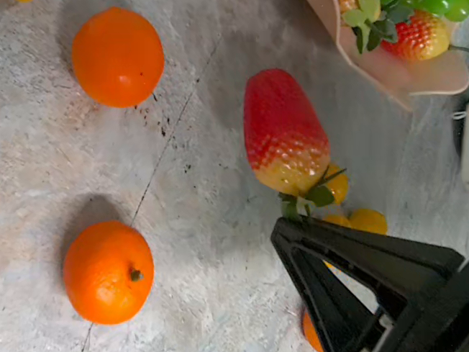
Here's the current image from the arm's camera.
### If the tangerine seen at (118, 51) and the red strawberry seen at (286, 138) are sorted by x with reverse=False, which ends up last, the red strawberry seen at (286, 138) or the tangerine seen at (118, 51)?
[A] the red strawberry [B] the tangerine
A

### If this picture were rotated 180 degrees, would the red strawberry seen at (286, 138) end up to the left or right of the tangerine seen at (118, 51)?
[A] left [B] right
A

